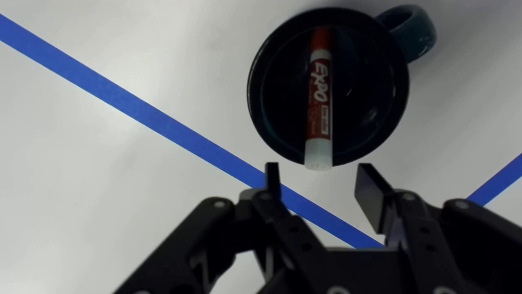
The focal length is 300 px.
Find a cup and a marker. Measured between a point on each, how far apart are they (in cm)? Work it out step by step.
Cup: pixel (401, 77), depth ≈ 18.3 cm
Marker: pixel (320, 90), depth ≈ 20.1 cm
Gap in the image plane ≈ 4.6 cm
Depth gap = 20.1 - 18.3 = 1.8 cm
Distance = sqrt(gap in the image plane^2 + depth gap^2) = sqrt(4.6^2 + 1.8^2) = 4.9 cm
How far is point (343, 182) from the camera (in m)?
0.33
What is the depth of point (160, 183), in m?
0.34
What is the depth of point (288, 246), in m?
0.09
